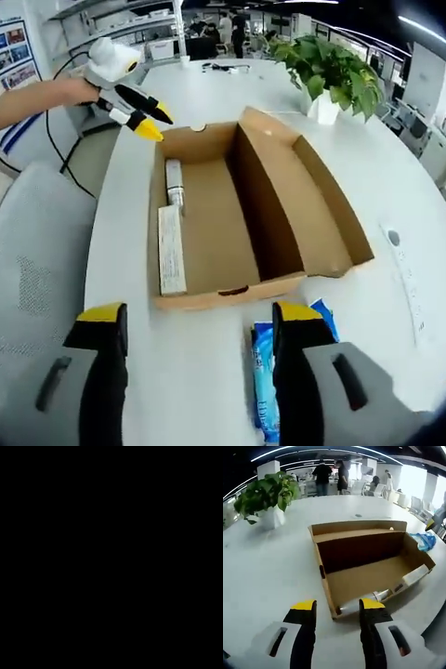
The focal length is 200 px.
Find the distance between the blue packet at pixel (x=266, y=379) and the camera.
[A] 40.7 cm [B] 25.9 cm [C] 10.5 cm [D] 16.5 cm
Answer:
D
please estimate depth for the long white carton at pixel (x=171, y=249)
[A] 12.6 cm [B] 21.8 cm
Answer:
B
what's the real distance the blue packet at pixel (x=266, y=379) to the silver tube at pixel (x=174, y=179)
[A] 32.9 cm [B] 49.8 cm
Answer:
A
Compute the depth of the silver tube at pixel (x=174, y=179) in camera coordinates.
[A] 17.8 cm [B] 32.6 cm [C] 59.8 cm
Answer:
B
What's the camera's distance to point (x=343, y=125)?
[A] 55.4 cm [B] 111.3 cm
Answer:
A
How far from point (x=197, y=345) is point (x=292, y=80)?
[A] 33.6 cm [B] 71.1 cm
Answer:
B
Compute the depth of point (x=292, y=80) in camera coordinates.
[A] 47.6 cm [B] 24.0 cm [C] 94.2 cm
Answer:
A
